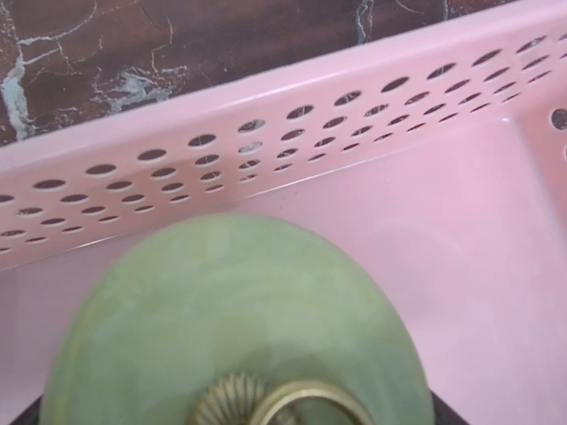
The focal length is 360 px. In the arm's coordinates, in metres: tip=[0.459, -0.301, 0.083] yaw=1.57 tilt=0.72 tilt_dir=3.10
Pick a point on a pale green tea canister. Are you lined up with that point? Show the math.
Pale green tea canister: at (222, 320)
Spot straight below the gripper: (235, 398)
Offset right in the picture: about -0.003 m
Offset up in the picture: about 0.021 m
Picture right, in the arm's axes = (cos(yaw), sin(yaw)) = (cos(1.57), sin(1.57)) = (0.001, 1.000)
Picture up, in the arm's axes = (-sin(yaw), cos(yaw)) = (-1.000, 0.001)
Move = offset right * picture right + offset up * picture up = -0.003 * (0.001, 1.000) + 0.021 * (-1.000, 0.001) = (-0.021, -0.003) m
Goal = tip + move = (0.459, -0.301) + (-0.021, -0.003) = (0.438, -0.304) m
Length of the move = sqrt((-0.021)^2 + (-0.003)^2) = 0.021 m
Lined up (within 0.02 m)? 0.021 >= 0.02, so no
